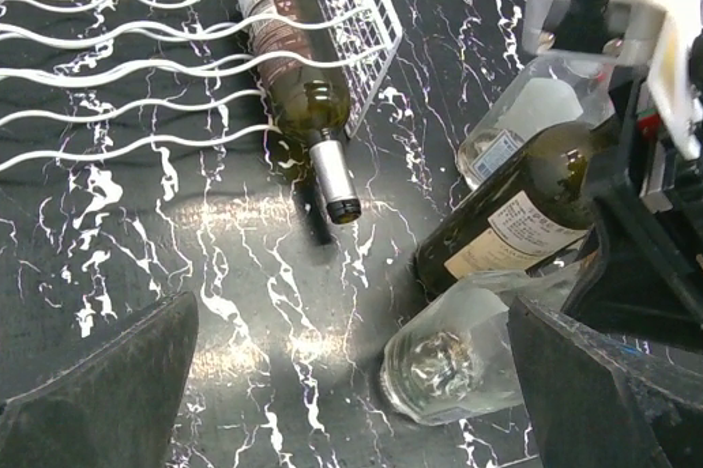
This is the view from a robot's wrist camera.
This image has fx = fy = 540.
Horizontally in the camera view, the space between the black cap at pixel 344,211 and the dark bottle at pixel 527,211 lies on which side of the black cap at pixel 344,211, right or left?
right

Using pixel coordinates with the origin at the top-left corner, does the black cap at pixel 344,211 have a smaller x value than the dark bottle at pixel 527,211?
yes

